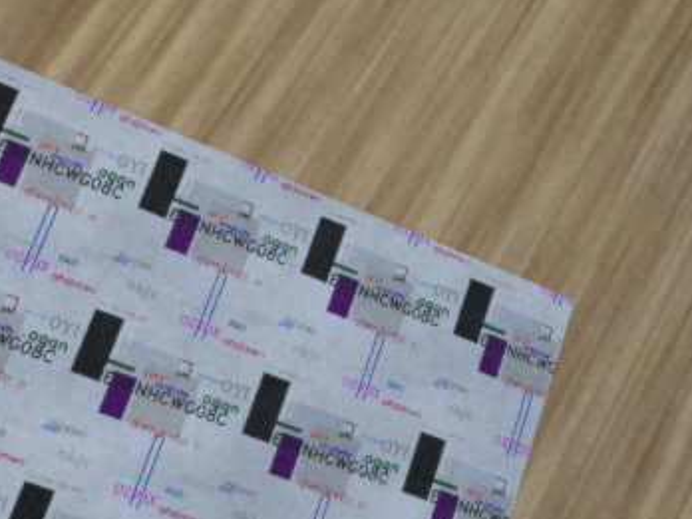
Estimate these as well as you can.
<question>distance camera point (154, 402)</question>
<answer>Around 0.260 metres</answer>
<question>What's the camera's distance to point (225, 352)?</question>
<answer>Around 0.267 metres</answer>
<question>Tell me if point (98, 273) is nearer to the camera than 0.5 metres.</question>
<answer>Yes</answer>
<question>Camera-to-point (434, 394) range?</question>
<answer>Around 0.279 metres</answer>
<question>how far away is point (581, 201) from the camera in this shot</question>
<answer>Around 0.305 metres</answer>
<question>What's the depth of point (466, 279) in this frame?</question>
<answer>Around 0.290 metres</answer>
